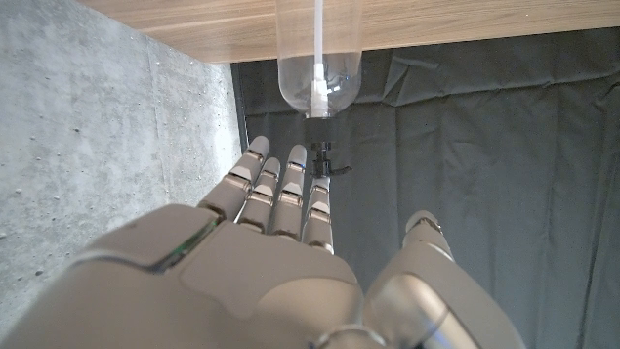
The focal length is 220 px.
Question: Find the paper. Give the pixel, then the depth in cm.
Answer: not in this picture

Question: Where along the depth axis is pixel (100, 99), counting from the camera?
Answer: roughly 33.6 cm

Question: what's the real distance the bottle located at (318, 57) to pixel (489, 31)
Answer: roughly 47.4 cm

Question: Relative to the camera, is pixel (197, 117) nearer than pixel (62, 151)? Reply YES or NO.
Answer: NO

